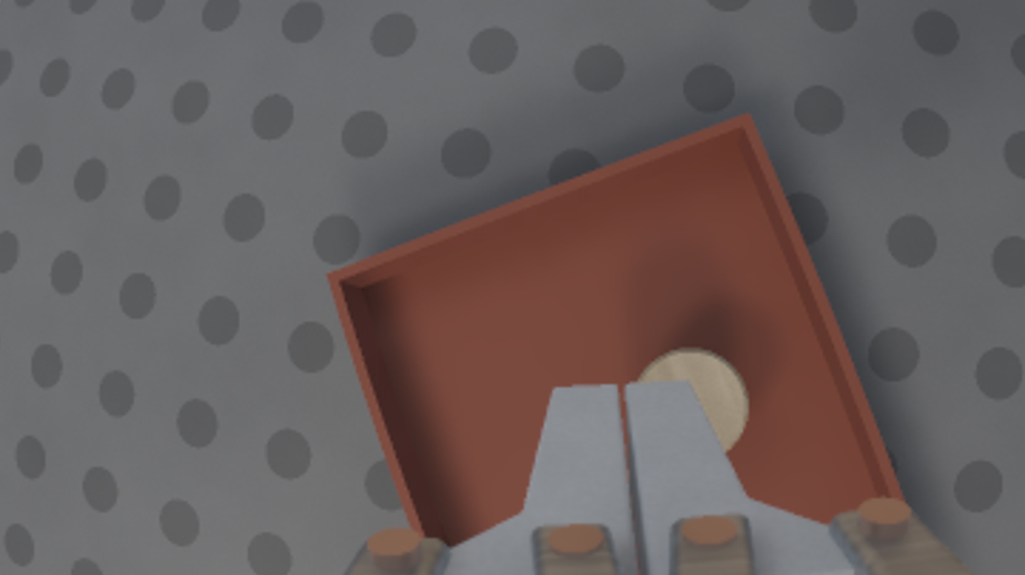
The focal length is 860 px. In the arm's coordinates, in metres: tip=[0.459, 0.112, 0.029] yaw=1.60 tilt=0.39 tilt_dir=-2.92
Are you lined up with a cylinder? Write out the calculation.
Cylinder: pixel (710, 388)
Going straight down, the gripper lands at: (641, 415)
Offset right in the image: about 0.016 m
Offset up in the image: about 0.005 m
Image right, in the arm's axes = (cos(yaw), sin(yaw)) = (cos(1.60), sin(1.60)) = (-0.029, 1.000)
Image up, in the arm's axes = (-sin(yaw), cos(yaw)) = (-1.000, -0.029)
Move = offset right * image right + offset up * image up = 0.016 * (-0.029, 1.000) + 0.005 * (-1.000, -0.029) = (-0.005, 0.016) m
Target = tip + move = (0.459, 0.112) + (-0.005, 0.016) = (0.454, 0.128) m
Distance to move = sqrt((-0.005)^2 + 0.016^2) = 0.017 m
Lined up (within 0.02 m)? 0.017 < 0.02, so yes
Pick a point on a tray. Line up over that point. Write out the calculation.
Tray: pixel (602, 314)
Going straight down, the gripper lands at: (641, 415)
Offset right in the image: about -0.008 m
Offset up in the image: about 0.024 m
Image right, in the arm's axes = (cos(yaw), sin(yaw)) = (cos(1.60), sin(1.60)) = (-0.029, 1.000)
Image up, in the arm's axes = (-sin(yaw), cos(yaw)) = (-1.000, -0.029)
Move = offset right * image right + offset up * image up = -0.008 * (-0.029, 1.000) + 0.024 * (-1.000, -0.029) = (-0.024, -0.009) m
Target = tip + move = (0.459, 0.112) + (-0.024, -0.009) = (0.435, 0.103) m
Distance to move = sqrt((-0.024)^2 + (-0.009)^2) = 0.026 m
Lined up before moving (within 0.02 m)? 0.026 >= 0.02, so no
